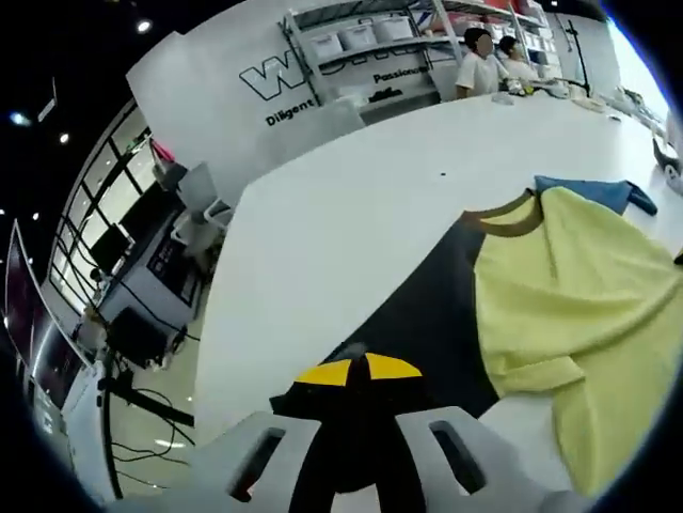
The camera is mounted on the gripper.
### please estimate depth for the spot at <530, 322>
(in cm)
roughly 13.7 centimetres

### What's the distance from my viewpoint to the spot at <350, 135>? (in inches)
roughly 31.2 inches

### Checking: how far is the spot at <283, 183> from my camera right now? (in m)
roughly 0.638 metres

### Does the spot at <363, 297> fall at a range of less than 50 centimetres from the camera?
yes

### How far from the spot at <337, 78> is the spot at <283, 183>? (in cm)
roughly 213.0 centimetres

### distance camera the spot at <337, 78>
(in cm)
roughly 190.5 centimetres

